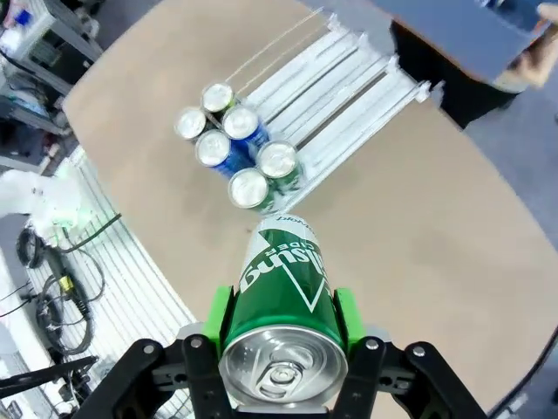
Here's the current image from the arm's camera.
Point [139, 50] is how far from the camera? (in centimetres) 64.5 cm
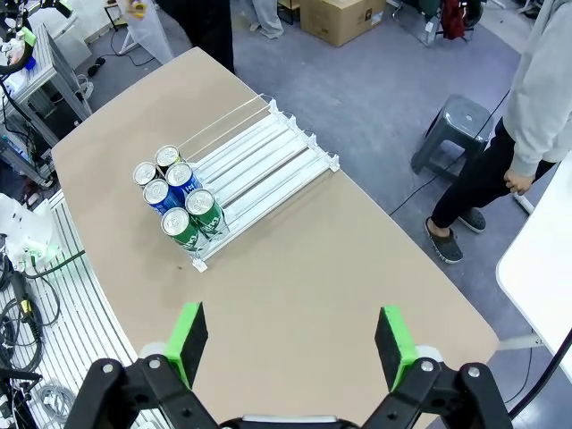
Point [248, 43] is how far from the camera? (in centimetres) 217.6 cm
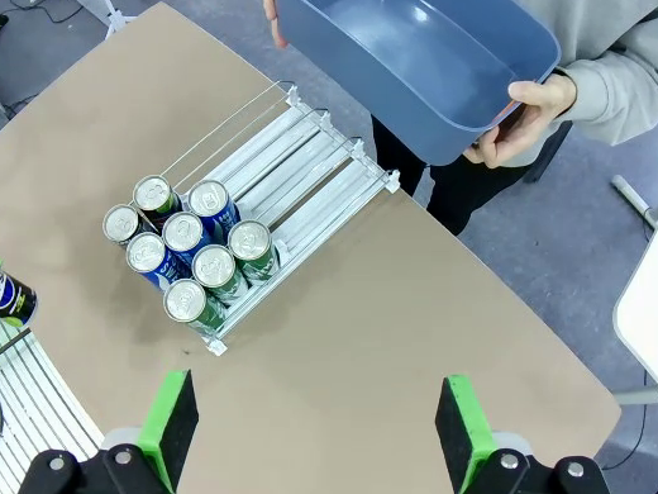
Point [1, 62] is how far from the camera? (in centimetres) 187.7 cm
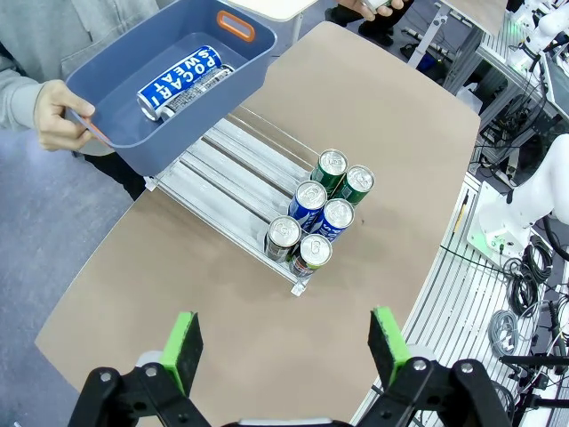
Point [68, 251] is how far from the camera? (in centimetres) 135.5 cm
